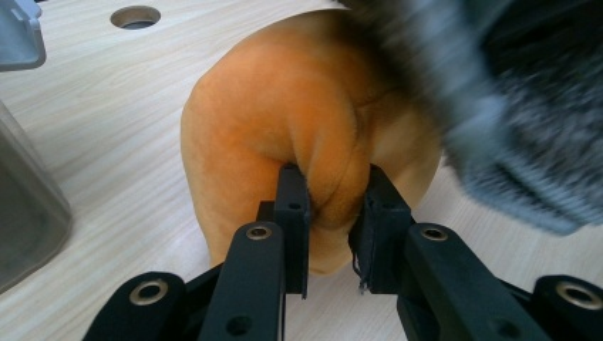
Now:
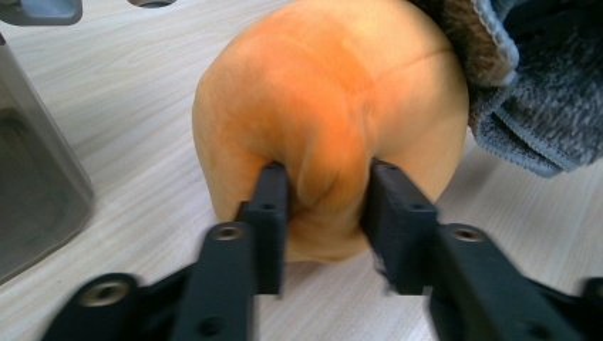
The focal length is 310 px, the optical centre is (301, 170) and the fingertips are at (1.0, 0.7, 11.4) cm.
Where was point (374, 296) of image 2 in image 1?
[337, 308]
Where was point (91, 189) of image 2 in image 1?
[69, 211]
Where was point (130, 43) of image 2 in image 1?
[112, 65]
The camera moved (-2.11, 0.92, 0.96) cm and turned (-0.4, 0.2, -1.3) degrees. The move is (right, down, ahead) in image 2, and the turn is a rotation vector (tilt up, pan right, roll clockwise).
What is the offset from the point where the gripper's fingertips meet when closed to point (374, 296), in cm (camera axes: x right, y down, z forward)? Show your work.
Match in image 1: (337, 308)
Lens distortion: small
Corrected for the turn = (337, 308) rotated by (0.4, -0.2, 1.3) degrees = (333, 306)
Disparity in x = 333 − 374 = -41 px
Pixels from centre = 333 − 301 = 32 px
Depth = (focal length × move right − pixels from centre × move ahead) ÷ disparity = (310 × (-2.11) − 32 × 0.96) ÷ (-41) = (-654.1 − 30.72) ÷ (-41) = -684.82 ÷ (-41) = 16.7 cm
Right of the camera = (x − centre x) × depth ÷ focal length = (374 − 301) × 16.7 ÷ 310 = 3.9 cm
Down from the camera = (y − centre y) × depth ÷ focal length = (296 − 170) × 16.7 ÷ 310 = 6.8 cm
Offset = (right, down, depth) − fingertips = (3.9, 6.8, 16.7) − (1.0, 0.7, 11.4) = (2.9, 6.1, 5.3) cm
If I closed now, would that point be between the fingertips? no
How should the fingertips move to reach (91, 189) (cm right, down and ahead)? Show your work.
Match in image 1: (69, 211)
Lens distortion: small, but the point shifts too little to triangulate reliably
Depth ≈ 17.2 cm
Right of the camera ≈ -11.8 cm
Down from the camera ≈ 1.1 cm
Offset = (right, down, depth) − fingertips = (-11.8, 1.1, 17.2) − (1.0, 0.7, 11.4) = (-12.8, 0.4, 5.8) cm
If I closed now, would that point be between the fingertips? no
